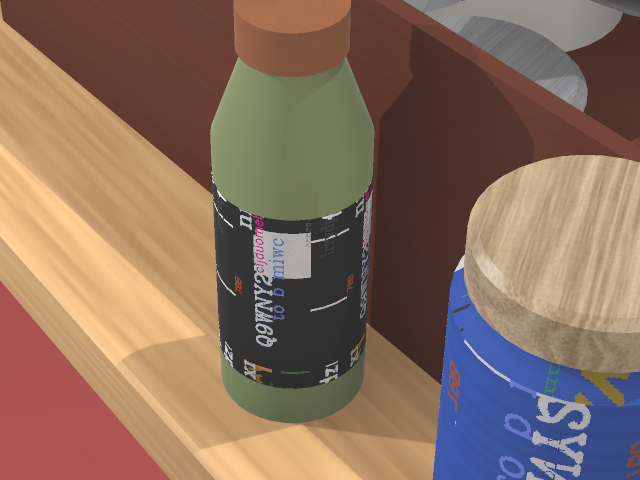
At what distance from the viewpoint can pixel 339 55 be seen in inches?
14.89

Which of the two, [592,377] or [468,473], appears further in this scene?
[468,473]

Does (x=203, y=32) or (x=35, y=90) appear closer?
(x=203, y=32)

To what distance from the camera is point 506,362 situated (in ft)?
0.99

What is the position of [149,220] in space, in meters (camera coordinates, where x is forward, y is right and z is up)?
(0.520, -0.060, 0.007)

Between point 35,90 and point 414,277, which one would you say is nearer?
point 414,277

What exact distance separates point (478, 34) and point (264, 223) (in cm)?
17.7

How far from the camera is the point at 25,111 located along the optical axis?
22.37 inches

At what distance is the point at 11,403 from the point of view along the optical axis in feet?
5.24

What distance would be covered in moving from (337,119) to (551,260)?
0.341 ft

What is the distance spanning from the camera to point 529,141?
37.7 cm

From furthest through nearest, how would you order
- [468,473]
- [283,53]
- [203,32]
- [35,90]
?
[35,90] → [203,32] → [283,53] → [468,473]

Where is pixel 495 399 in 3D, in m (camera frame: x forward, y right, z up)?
(0.307, 0.036, -0.033)

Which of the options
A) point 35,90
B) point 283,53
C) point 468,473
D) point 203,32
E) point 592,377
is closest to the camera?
point 592,377

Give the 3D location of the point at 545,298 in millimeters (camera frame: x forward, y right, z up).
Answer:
(289, 44, -11)

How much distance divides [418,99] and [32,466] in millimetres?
1200

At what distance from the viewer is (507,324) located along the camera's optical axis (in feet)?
0.97

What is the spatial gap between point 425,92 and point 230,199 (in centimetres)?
6.1

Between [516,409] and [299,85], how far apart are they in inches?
4.51

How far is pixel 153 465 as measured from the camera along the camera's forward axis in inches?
60.38

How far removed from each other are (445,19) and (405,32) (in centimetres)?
15.5

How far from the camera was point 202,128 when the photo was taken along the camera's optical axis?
516 millimetres

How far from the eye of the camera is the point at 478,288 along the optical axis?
11.88 inches
